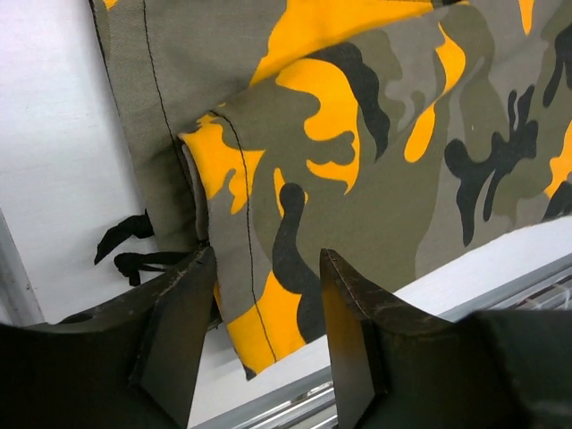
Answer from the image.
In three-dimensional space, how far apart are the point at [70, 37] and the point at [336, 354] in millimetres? approx. 162 millimetres
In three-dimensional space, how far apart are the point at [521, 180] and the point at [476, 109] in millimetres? approx. 90 millimetres
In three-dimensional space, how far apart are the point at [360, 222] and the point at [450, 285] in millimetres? approx. 128 millimetres
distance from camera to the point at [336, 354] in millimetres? approx. 107 millimetres
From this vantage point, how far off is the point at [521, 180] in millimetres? approx. 292 millimetres
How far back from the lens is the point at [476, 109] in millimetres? approx. 248 millimetres
